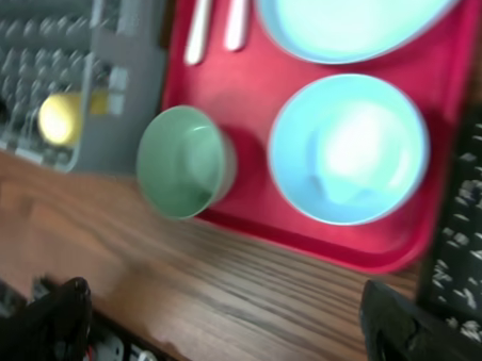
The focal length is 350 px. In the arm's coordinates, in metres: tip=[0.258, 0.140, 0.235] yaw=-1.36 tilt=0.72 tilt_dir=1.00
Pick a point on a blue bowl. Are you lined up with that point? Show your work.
Blue bowl: at (350, 138)
Spot straight below the gripper: (361, 226)
Error right in the picture ≈ -0.016 m
Error up in the picture ≈ 0.073 m
Picture right, in the arm's axes = (cos(yaw), sin(yaw)) = (cos(-1.36), sin(-1.36)) = (0.209, -0.978)
Picture up, in the arm's axes = (-sin(yaw), cos(yaw)) = (0.978, 0.209)
Move = error right * picture right + error up * picture up = -0.016 * (0.209, -0.978) + 0.073 * (0.978, 0.209) = (0.068, 0.031) m
New position = tip + move = (0.258, 0.140) + (0.068, 0.031) = (0.326, 0.171) m
Length of the move = sqrt(0.068^2 + 0.031^2) = 0.075 m
Lined up (within 0.02 m)? 0.075 >= 0.02, so no
